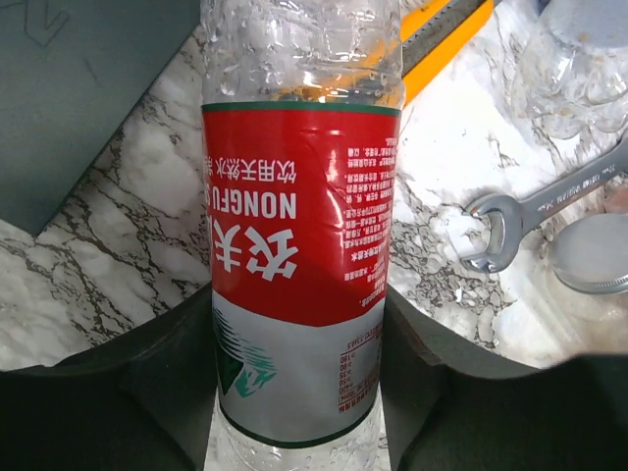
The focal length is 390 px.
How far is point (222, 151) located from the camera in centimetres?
8.7

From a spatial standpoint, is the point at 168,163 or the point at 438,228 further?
the point at 438,228

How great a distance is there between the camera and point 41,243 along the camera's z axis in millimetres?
125

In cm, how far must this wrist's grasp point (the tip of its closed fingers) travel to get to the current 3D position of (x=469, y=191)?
12.7

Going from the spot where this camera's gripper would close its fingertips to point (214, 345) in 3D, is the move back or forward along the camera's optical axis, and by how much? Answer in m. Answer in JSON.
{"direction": "back", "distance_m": 0.031}

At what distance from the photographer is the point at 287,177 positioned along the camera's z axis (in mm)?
84

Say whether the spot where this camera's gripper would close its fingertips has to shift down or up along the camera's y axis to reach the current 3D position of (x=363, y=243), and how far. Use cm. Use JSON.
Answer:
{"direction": "up", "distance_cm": 1.8}

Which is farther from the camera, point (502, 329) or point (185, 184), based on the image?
point (502, 329)

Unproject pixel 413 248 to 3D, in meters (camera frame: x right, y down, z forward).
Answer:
(0.051, 0.004, 0.205)

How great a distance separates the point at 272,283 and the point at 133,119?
0.281ft

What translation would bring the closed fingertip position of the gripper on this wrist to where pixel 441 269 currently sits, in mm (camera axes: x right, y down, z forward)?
(77, -2, 69)

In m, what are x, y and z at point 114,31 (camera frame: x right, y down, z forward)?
(-0.056, -0.058, 0.105)

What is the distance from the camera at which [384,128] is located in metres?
0.090

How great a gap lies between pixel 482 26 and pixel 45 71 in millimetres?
188

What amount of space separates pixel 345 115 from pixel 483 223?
175mm

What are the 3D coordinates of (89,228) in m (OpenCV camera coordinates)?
(-0.078, -0.004, 0.131)

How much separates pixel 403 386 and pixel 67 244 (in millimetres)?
116

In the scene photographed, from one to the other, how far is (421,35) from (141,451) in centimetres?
18.3

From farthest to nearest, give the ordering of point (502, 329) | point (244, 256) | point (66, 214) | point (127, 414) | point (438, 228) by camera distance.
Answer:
point (502, 329) > point (438, 228) > point (66, 214) > point (244, 256) > point (127, 414)

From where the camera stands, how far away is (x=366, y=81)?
0.086 m

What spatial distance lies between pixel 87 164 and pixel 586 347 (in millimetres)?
360

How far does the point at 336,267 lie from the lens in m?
0.092

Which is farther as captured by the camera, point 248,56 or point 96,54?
point 96,54

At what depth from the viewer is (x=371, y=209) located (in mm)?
94

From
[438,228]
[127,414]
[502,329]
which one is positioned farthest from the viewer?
[502,329]

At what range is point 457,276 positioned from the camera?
225 mm

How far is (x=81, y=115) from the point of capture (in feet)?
0.343
